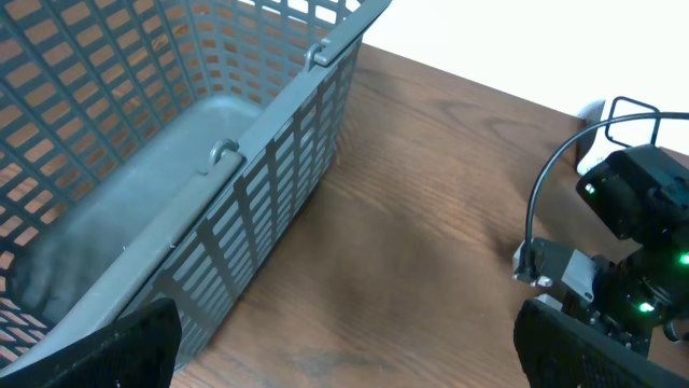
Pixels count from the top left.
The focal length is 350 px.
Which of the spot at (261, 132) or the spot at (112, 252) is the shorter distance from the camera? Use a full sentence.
For the spot at (261, 132) versus the spot at (112, 252), closer to the camera is the spot at (261, 132).
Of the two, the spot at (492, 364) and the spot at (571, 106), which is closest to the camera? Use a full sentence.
Of the spot at (492, 364) and the spot at (571, 106), the shallower in depth is the spot at (492, 364).
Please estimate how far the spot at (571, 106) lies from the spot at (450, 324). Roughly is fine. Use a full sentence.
Taking depth into account, the spot at (571, 106) and the spot at (450, 324) are 47 centimetres apart.
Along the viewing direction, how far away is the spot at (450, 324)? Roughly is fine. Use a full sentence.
The spot at (450, 324) is at a depth of 42 centimetres.
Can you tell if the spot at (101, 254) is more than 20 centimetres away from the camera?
Yep
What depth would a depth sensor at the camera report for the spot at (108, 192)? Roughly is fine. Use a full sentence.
The spot at (108, 192) lies at roughly 44 centimetres from the camera.
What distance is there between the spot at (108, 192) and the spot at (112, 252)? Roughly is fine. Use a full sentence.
The estimated distance from the spot at (112, 252) to the spot at (108, 192) is 8 centimetres.
